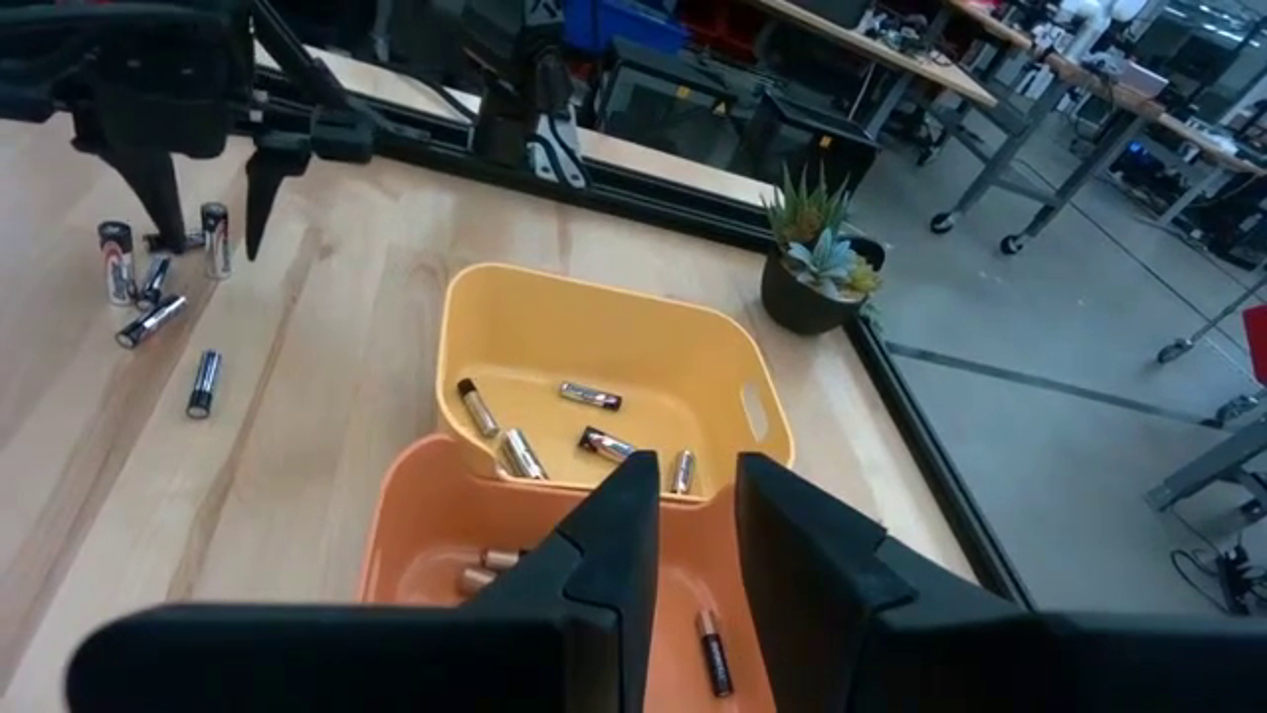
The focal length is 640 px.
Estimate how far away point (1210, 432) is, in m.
2.852
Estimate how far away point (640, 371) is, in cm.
45.5
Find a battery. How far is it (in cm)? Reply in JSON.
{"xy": [155, 317], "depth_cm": 35.7}
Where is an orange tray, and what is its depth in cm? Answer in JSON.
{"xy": [450, 513], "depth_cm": 31.1}
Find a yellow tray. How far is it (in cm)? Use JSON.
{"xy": [543, 329], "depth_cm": 42.1}
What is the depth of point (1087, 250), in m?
4.197
